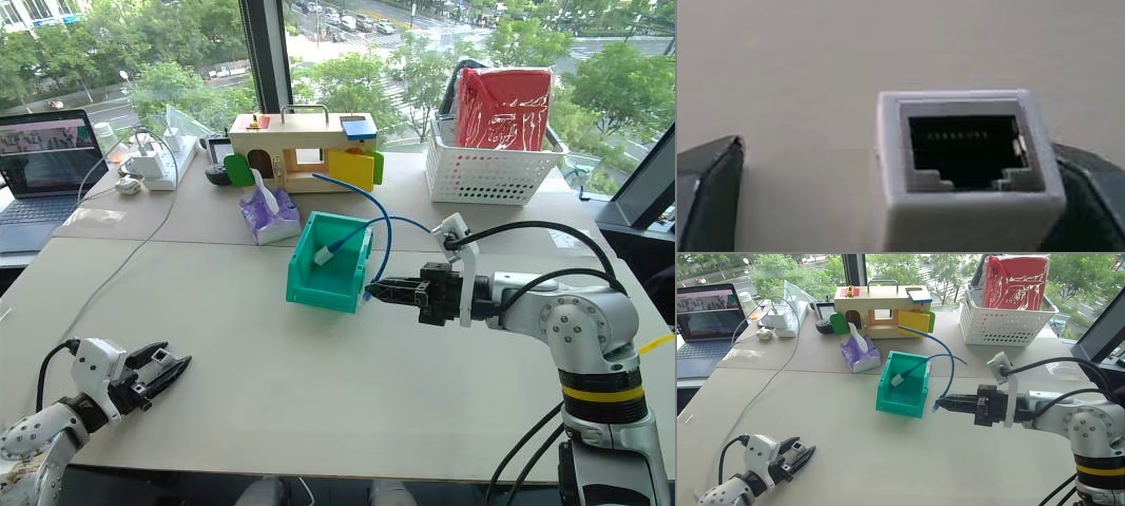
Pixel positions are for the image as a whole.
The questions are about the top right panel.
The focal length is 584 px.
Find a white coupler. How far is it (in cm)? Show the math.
Location: (965, 199)
Edges: (886, 207), (1065, 207)
Apparent size = 1065 − 886 = 179 px
Actual size ≈ 2.2 cm
Depth = focal length × actual size ÷ apparent size = 584 × 2.2 ÷ 179 = 7.2 cm
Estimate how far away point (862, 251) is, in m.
0.100
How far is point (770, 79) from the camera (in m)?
0.122
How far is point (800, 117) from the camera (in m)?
0.116
